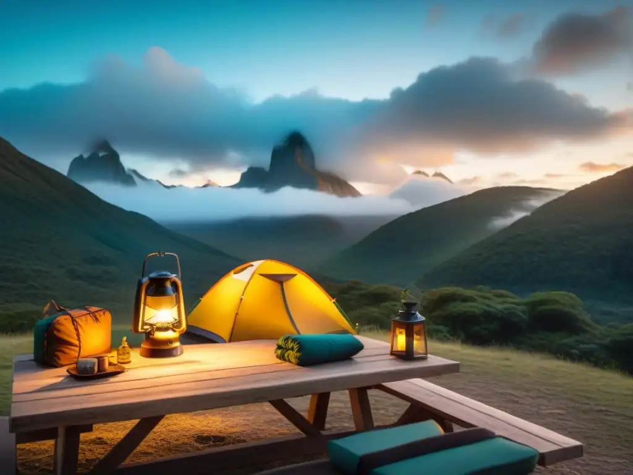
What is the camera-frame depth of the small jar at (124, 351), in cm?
272.6
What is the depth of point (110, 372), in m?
2.520
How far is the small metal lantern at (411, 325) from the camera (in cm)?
300.4
